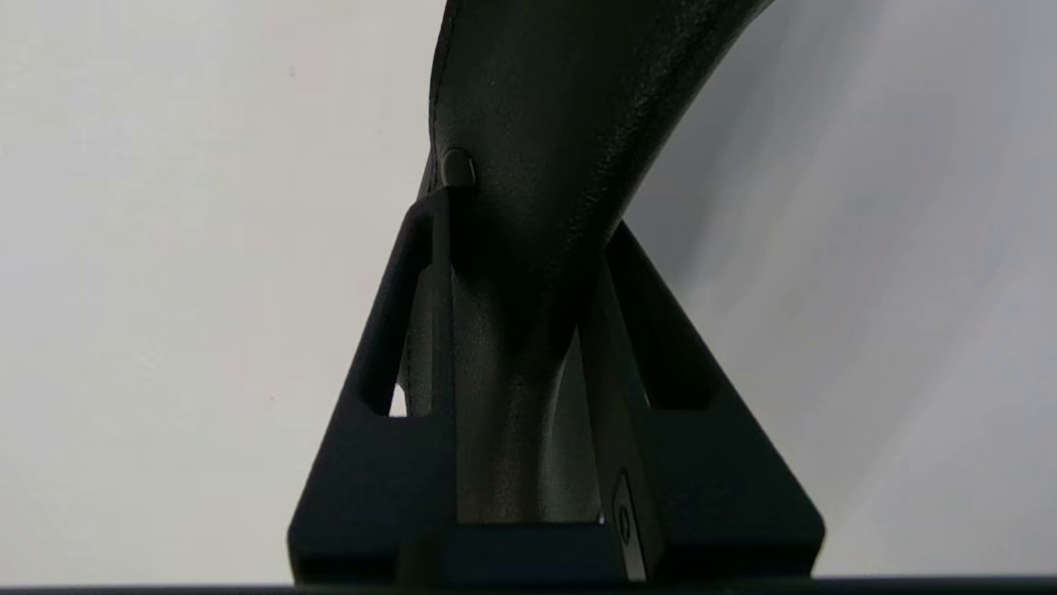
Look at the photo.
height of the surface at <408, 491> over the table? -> 5.7 inches.
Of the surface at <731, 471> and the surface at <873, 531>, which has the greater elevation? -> The surface at <731, 471>.
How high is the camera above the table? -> 7.5 inches.
